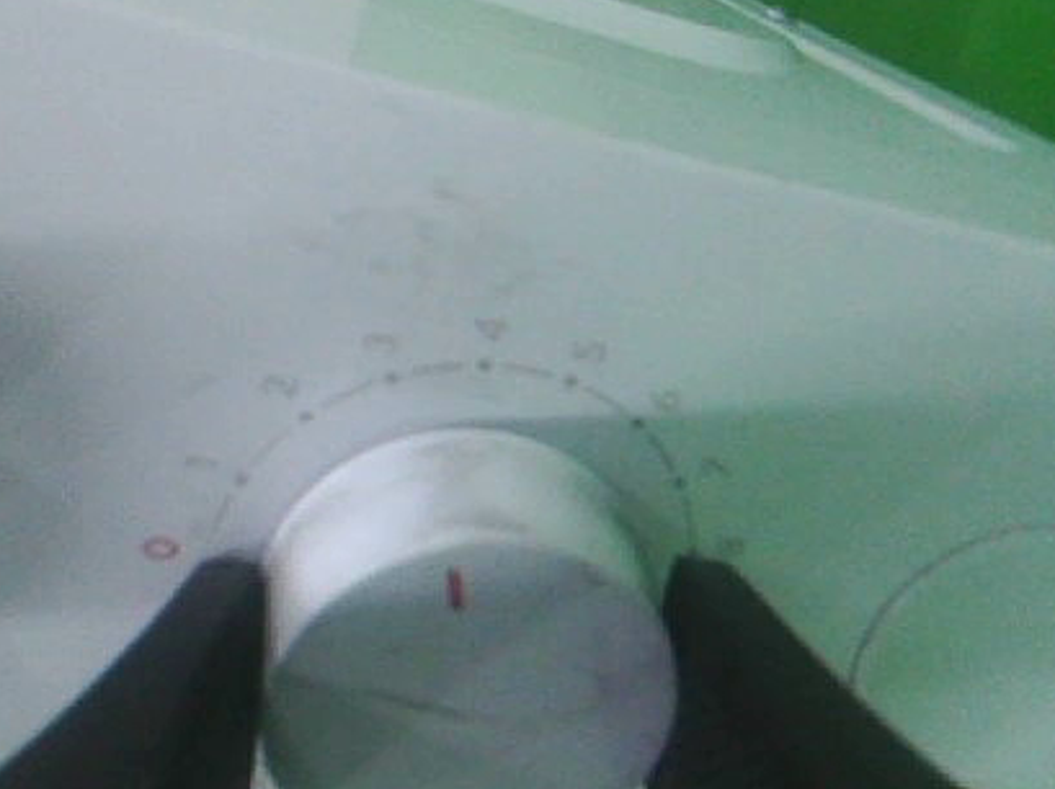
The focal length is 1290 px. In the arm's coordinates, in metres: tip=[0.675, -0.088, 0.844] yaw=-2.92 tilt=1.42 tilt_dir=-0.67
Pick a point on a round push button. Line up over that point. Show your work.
Round push button: at (1022, 651)
Spot straight below the gripper: (984, 705)
Offset right in the picture ≈ 0.001 m
Offset up in the picture ≈ 0.005 m
Picture right, in the arm's axes = (cos(yaw), sin(yaw)) = (cos(-2.92), sin(-2.92)) = (-0.976, -0.220)
Picture up, in the arm's axes = (-sin(yaw), cos(yaw)) = (0.220, -0.976)
Move = offset right × picture right + offset up × picture up = 0.001 × (-0.976, -0.220) + 0.005 × (0.220, -0.976) = (0.000, -0.005) m
Target = tip + move = (0.675, -0.088) + (0.000, -0.005) = (0.675, -0.093) m
Length of the move = √(0.000² + (-0.005)²) = 0.005 m
Lined up before the move (within 0.02 m)? 0.005 < 0.02, so yes
